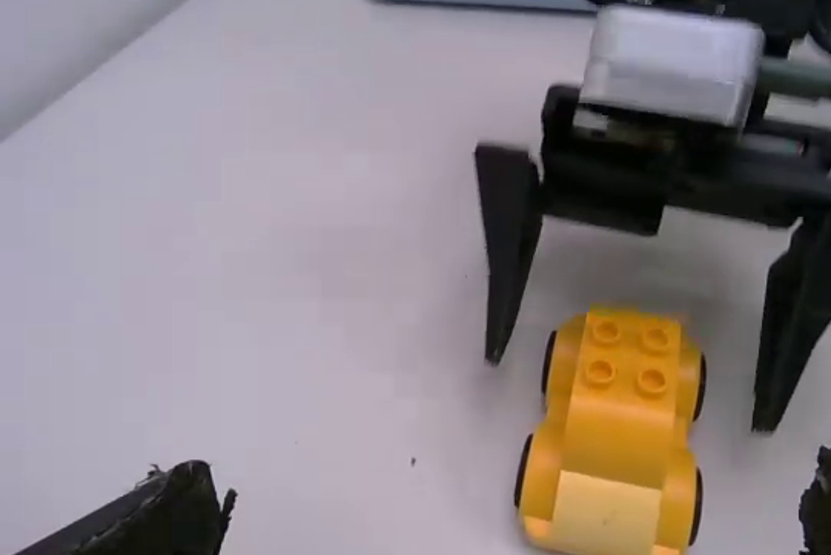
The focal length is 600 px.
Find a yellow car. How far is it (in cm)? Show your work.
Location: (615, 422)
Edge pixels: (542, 420), (691, 453)
Apparent size = sqrt((691 - 542)^2 + (453 - 420)^2) = 153 px
Actual size: about 5.0 cm
Distance from the camera = focal length * actual size / apparent size = 600 * 5.0 / 153 = 19.6 cm
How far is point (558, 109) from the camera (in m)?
0.22
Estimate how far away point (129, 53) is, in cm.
46.3
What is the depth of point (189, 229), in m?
0.33
